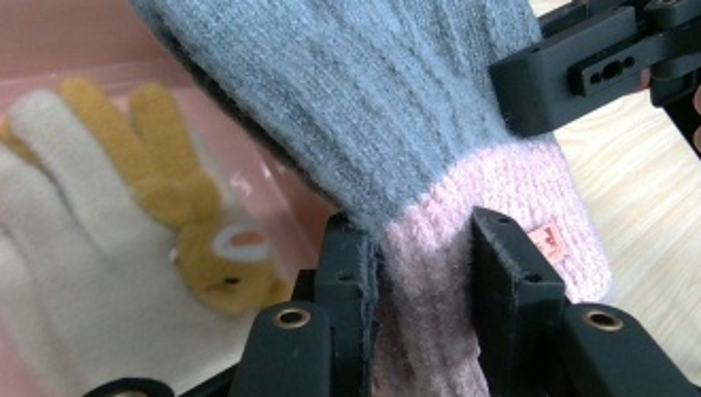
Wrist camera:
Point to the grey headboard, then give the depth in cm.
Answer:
I can't answer that: there isn't a grey headboard in the photo.
Point to a cream glove, then give the depth in cm.
Answer:
45,249, 17.6 cm
Guess how far the point at 28,304 is from the lens.
Answer:
Somewhere near 18.3 cm.
